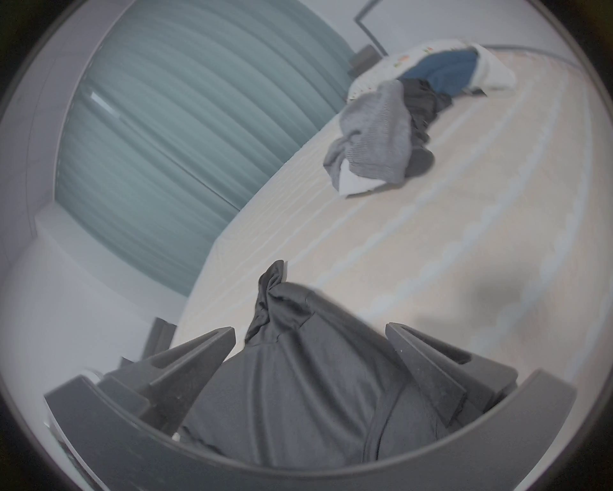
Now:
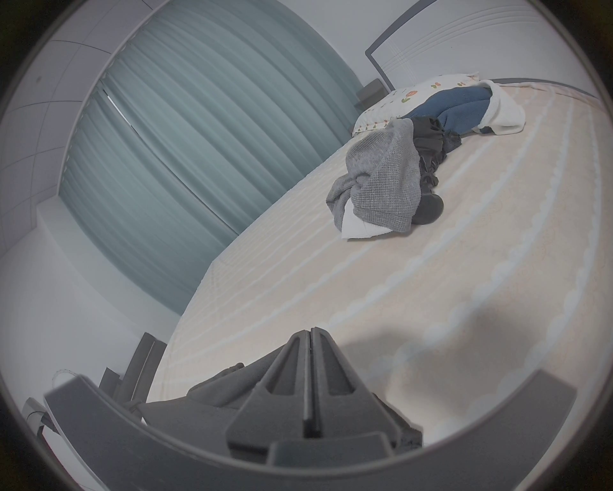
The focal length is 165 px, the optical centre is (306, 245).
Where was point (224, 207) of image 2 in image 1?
[223, 186]
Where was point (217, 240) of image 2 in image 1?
[220, 218]
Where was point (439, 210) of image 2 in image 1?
[430, 163]
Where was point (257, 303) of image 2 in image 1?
[263, 267]
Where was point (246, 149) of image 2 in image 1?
[239, 125]
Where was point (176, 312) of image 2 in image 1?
[183, 294]
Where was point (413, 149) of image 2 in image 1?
[403, 107]
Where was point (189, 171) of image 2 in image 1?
[184, 153]
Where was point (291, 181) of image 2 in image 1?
[288, 154]
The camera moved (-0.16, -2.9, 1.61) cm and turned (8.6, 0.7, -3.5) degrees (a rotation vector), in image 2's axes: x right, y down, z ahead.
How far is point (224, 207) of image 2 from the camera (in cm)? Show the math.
In image 1: (223, 186)
Lens distortion: too large to triangulate
Depth ≈ 136.2 cm
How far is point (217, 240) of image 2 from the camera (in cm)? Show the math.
In image 1: (220, 218)
Lens distortion: too large to triangulate
Depth ≈ 151.5 cm
